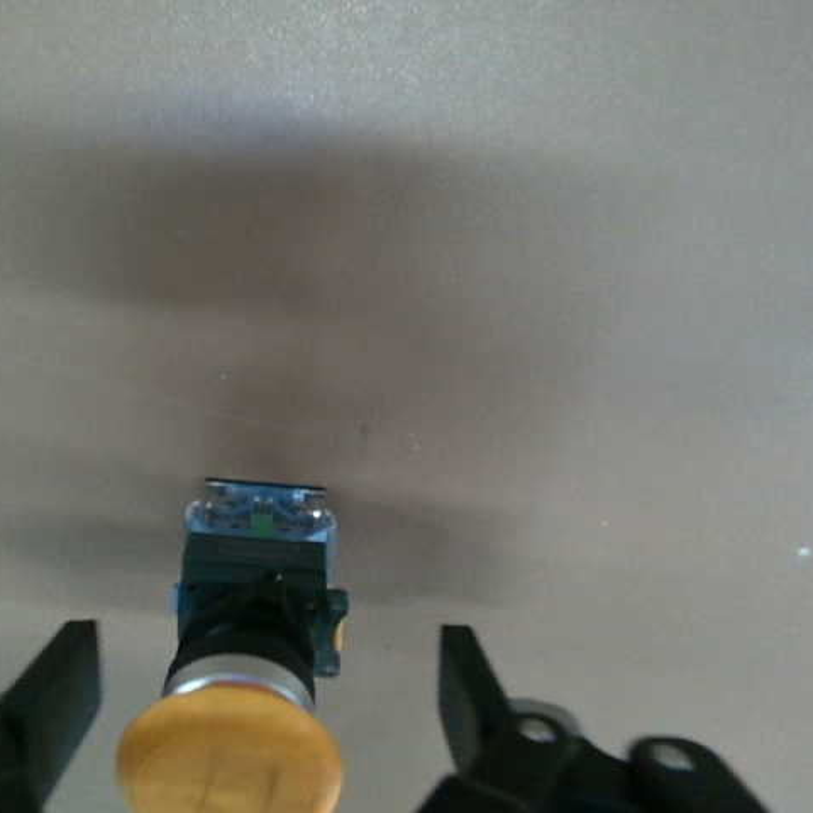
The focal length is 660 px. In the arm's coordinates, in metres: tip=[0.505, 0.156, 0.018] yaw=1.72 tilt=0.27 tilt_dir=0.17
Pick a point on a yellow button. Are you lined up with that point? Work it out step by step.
Yellow button: pixel (224, 746)
Going straight down, the gripper lands at: (278, 584)
Error right in the picture ≈ -0.005 m
Error up in the picture ≈ 0.028 m (measured parallel to the ground, though from here the point appears below the landing spot)
Picture right, in the arm's axes = (cos(yaw), sin(yaw)) = (cos(1.72), sin(1.72)) = (-0.149, 0.989)
Picture up, in the arm's axes = (-sin(yaw), cos(yaw)) = (-0.989, -0.149)
Move = error right × picture right + error up × picture up = -0.005 × (-0.149, 0.989) + 0.028 × (-0.989, -0.149) = (-0.027, -0.009) m
Goal = tip + move = (0.505, 0.156) + (-0.027, -0.009) = (0.478, 0.147) m
Length of the move = √((-0.027)² + (-0.009)²) = 0.028 m
Lined up (within 0.02 m)? 0.028 ≥ 0.02, so no
